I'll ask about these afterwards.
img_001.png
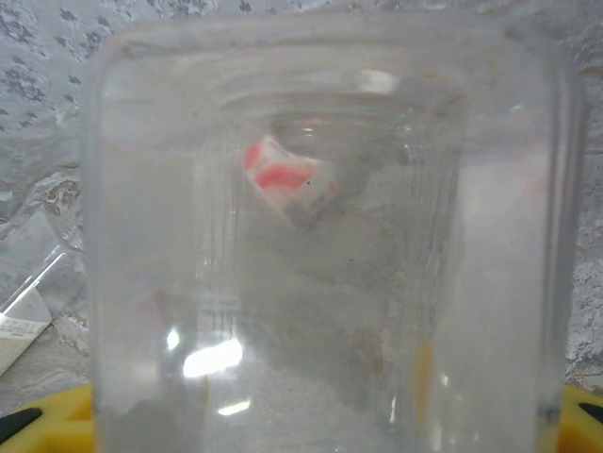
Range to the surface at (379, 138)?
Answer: It's about 31.5 cm away.
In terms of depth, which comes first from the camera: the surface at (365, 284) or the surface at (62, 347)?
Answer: Should be the surface at (365, 284).
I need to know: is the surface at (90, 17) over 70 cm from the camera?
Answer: nope
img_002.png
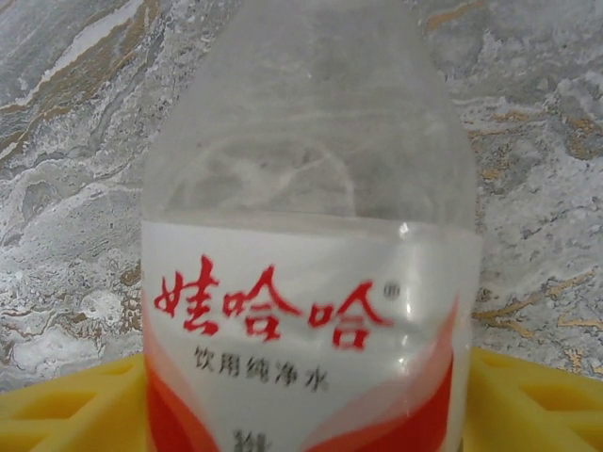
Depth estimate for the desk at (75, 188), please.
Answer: The depth is 13.1 cm.
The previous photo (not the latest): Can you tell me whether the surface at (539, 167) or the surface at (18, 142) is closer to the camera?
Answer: The surface at (539, 167), it seems.
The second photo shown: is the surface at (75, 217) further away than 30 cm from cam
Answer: nope
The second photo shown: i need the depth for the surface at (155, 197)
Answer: The surface at (155, 197) sits about 12.3 cm away.
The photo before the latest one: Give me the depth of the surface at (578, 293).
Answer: Its depth is about 21.9 cm.
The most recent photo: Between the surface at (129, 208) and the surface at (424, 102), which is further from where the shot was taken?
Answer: It would be the surface at (129, 208).
